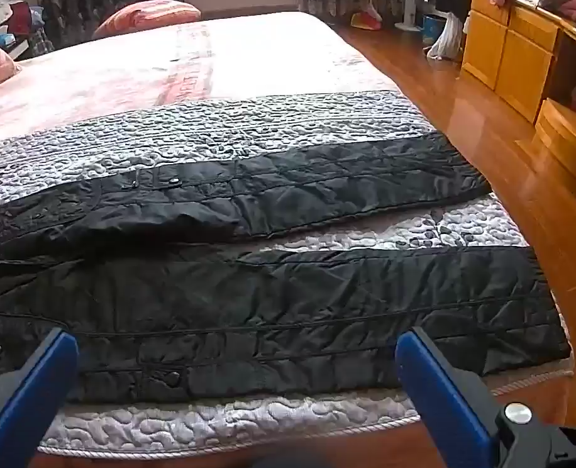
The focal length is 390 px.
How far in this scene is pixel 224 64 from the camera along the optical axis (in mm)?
1148

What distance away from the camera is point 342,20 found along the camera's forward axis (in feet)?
10.251

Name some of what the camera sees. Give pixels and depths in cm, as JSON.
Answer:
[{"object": "pants", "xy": [299, 297], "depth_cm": 50.0}]

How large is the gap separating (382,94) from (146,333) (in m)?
0.851

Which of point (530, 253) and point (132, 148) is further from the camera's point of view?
point (132, 148)

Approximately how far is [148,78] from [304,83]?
0.485 meters

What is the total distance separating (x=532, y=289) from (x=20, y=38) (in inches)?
110.89

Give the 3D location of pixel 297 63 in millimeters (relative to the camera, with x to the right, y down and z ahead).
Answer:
(40, -535, 1141)

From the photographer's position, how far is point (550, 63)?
150.7 cm

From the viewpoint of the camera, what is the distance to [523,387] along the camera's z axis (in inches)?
16.23

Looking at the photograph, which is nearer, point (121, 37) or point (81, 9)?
point (121, 37)

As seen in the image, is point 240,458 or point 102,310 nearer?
point 240,458

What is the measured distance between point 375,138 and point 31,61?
157.4 cm

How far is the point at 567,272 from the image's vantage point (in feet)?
3.789

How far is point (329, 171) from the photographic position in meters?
0.702

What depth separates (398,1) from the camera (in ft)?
10.103

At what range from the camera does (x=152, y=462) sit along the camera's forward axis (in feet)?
1.194

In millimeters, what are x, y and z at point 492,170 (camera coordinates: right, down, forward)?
(934, -275, 1561)
